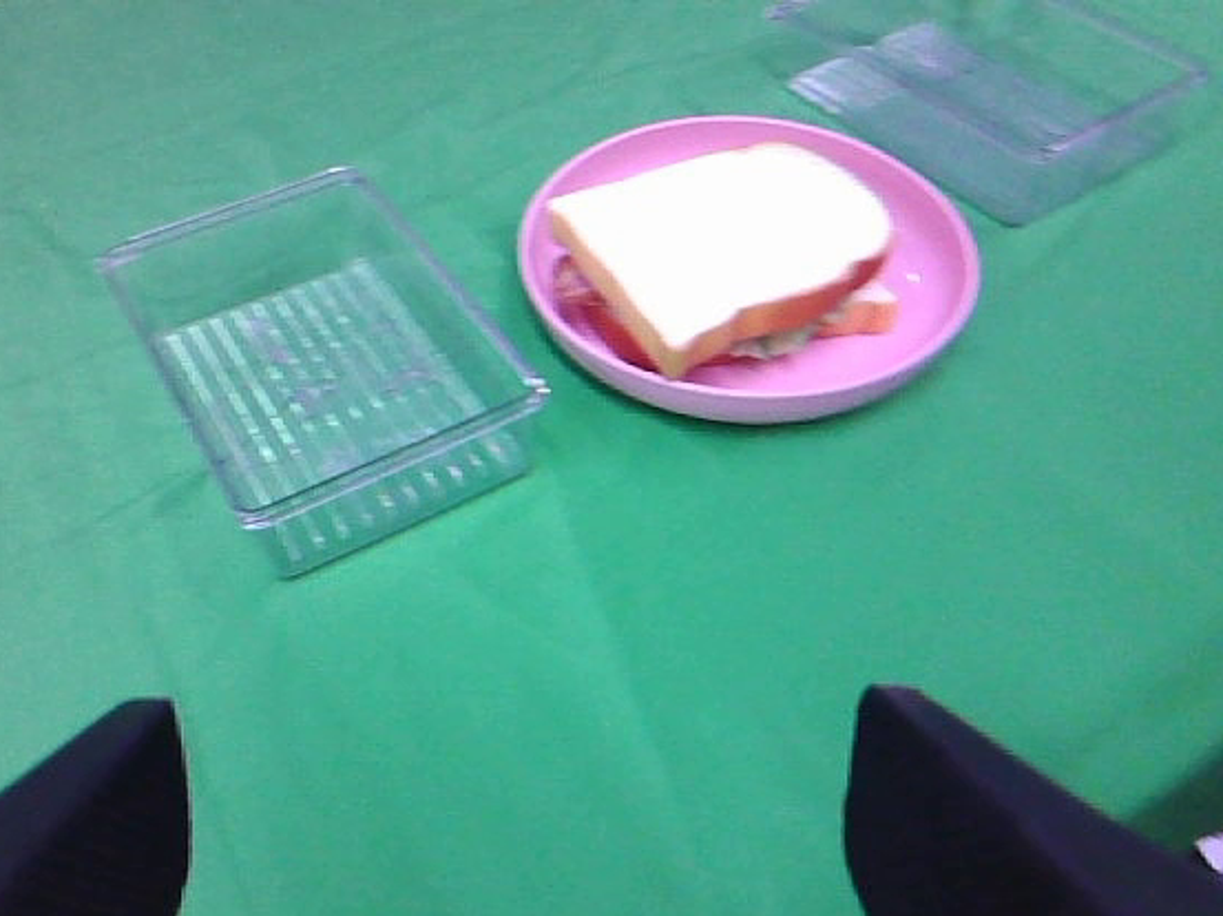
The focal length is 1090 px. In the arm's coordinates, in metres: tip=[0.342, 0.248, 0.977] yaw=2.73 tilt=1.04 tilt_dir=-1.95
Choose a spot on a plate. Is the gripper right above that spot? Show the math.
Plate: pixel (839, 375)
Where the gripper would land: below the picture
Offset right in the picture ~ 0.142 m
Offset up in the picture ~ 0.294 m
Picture right, in the arm's axes = (cos(yaw), sin(yaw)) = (cos(2.73), sin(2.73)) = (-0.916, 0.400)
Picture up, in the arm's axes = (-sin(yaw), cos(yaw)) = (-0.400, -0.916)
Move = offset right * picture right + offset up * picture up = 0.142 * (-0.916, 0.400) + 0.294 * (-0.400, -0.916) = (-0.248, -0.213) m
New position = tip + move = (0.342, 0.248) + (-0.248, -0.213) = (0.094, 0.035) m
Distance to move = sqrt((-0.248)**2 + (-0.213)**2) = 0.327 m
Lined up (within 0.02 m)? 0.327 >= 0.02, so no
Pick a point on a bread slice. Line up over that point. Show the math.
Bread slice: pixel (711, 253)
Where the gripper would land: below the picture
Offset right in the picture ~ 0.085 m
Offset up in the picture ~ 0.334 m
Picture right, in the arm's axes = (cos(yaw), sin(yaw)) = (cos(2.73), sin(2.73)) = (-0.916, 0.400)
Picture up, in the arm's axes = (-sin(yaw), cos(yaw)) = (-0.400, -0.916)
Move = offset right * picture right + offset up * picture up = 0.085 * (-0.916, 0.400) + 0.334 * (-0.400, -0.916) = (-0.211, -0.272) m
New position = tip + move = (0.342, 0.248) + (-0.211, -0.272) = (0.131, -0.024) m
Distance to move = sqrt((-0.211)**2 + (-0.272)**2) = 0.344 m
Lined up before the move (within 0.02 m)? 0.344 >= 0.02, so no
